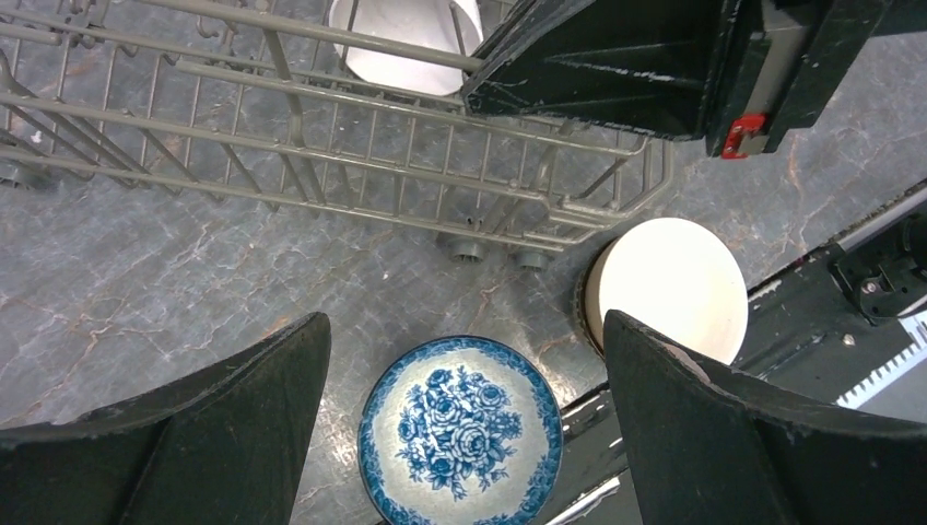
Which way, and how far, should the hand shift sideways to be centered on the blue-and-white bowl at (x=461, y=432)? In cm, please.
left 0.4

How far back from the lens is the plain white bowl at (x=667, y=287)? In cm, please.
34.6

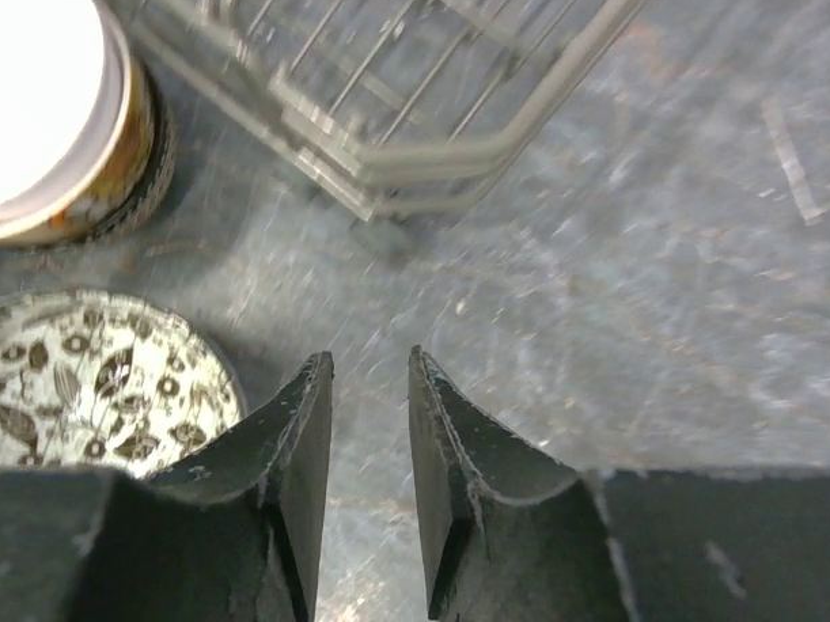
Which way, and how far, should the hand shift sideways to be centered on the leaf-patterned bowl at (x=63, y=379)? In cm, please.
left 13.0

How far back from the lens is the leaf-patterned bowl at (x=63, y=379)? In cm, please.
24.5

